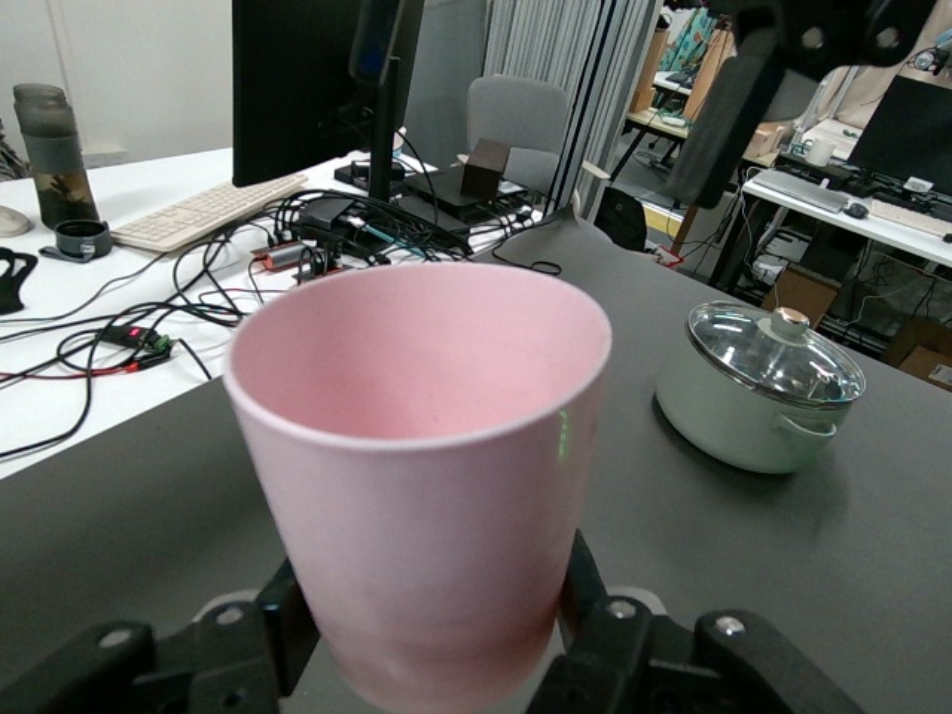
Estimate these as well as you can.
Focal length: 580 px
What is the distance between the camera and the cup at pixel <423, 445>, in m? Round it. About 0.07 m
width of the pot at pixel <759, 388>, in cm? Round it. About 21 cm
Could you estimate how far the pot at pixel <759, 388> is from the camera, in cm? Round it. About 69 cm
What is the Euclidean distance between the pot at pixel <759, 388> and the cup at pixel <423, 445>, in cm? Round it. About 71 cm
